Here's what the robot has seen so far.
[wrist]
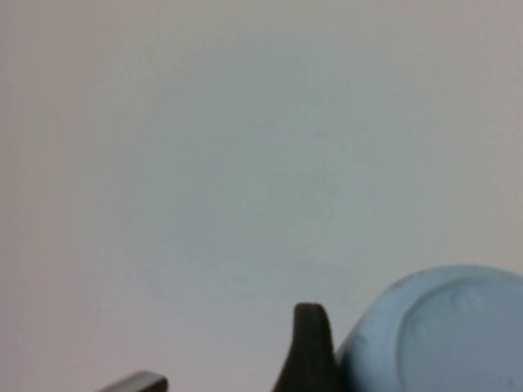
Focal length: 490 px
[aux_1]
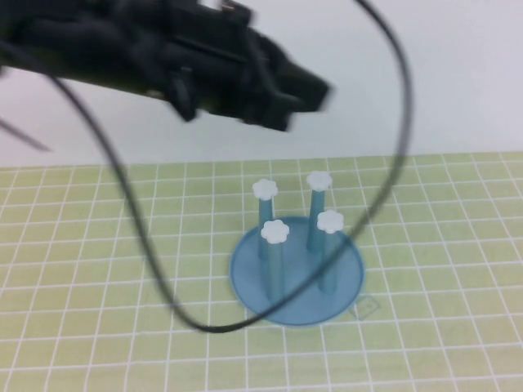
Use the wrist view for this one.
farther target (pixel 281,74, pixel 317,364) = pixel 281,74
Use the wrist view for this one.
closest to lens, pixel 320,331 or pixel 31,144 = pixel 320,331
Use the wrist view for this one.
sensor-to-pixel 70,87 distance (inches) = 15.4
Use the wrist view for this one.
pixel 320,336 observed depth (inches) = 3.9
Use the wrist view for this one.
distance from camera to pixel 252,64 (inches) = 14.2
